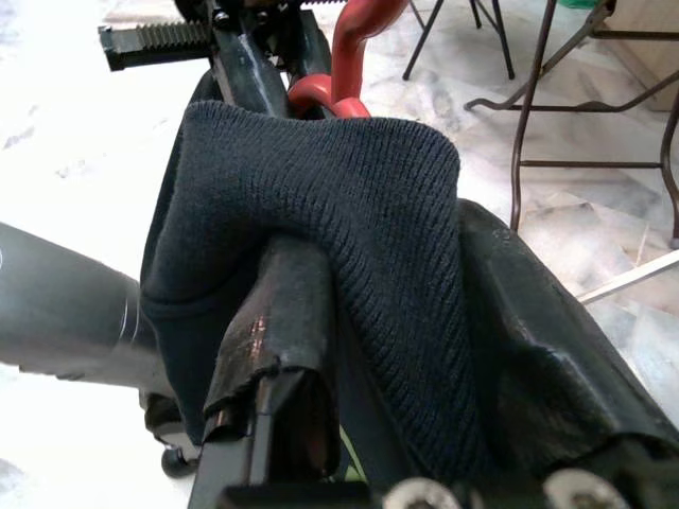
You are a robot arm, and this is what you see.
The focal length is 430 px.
Input: Between the spot at column 427, row 295 and the spot at column 34, row 330, what's the distance, in cm?
Output: 27.0 centimeters
Input: In this picture, how far from the camera is the spot at column 586, row 203, in cm?
Output: 117.2 centimeters
Input: What is the depth value of the spot at column 355, row 148, in cm?
Output: 8.1 centimeters
Input: What's the z-distance of the spot at column 267, row 197 from the camera, in cm?
Output: 7.8 centimeters
Input: Say the depth of the spot at column 34, row 330. [cm]
Output: 25.0 centimeters
Input: What's the length of the vector from the spot at column 575, row 284 to the spot at column 355, row 148, in cm?
Output: 109.6 centimeters
